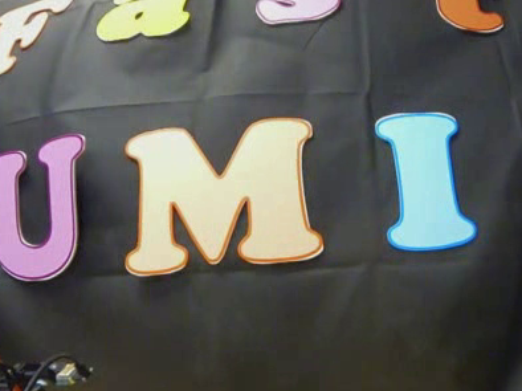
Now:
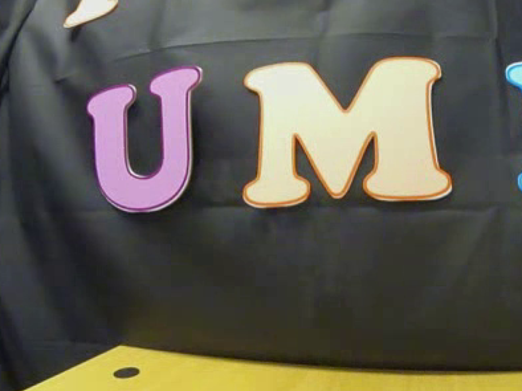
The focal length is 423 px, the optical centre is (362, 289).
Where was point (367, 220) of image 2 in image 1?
[244, 283]
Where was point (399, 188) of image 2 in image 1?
[272, 251]
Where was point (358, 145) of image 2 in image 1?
[232, 210]
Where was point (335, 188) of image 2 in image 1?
[212, 255]
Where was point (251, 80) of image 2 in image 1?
[131, 147]
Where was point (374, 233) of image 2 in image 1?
[252, 296]
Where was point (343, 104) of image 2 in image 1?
[218, 169]
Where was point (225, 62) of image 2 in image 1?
[110, 128]
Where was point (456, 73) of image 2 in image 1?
[327, 131]
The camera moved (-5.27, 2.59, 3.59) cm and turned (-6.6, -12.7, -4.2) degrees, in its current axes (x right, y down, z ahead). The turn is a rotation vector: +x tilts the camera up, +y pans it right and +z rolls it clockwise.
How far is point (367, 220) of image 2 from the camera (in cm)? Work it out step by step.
Same point in image 1: (244, 283)
Lens distortion: too large to triangulate
Depth by eye ~ 73.7 cm
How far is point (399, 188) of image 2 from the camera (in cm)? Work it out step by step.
Same point in image 1: (272, 251)
Lens distortion: too large to triangulate
Depth by eye ~ 72.4 cm
